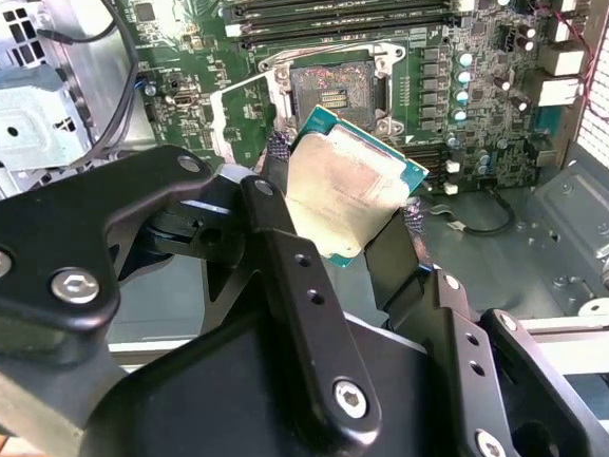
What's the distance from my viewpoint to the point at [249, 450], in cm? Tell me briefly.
That's 5.8 cm.

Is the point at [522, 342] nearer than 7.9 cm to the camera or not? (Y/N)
N

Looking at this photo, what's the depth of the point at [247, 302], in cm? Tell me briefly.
It's about 8.8 cm away.

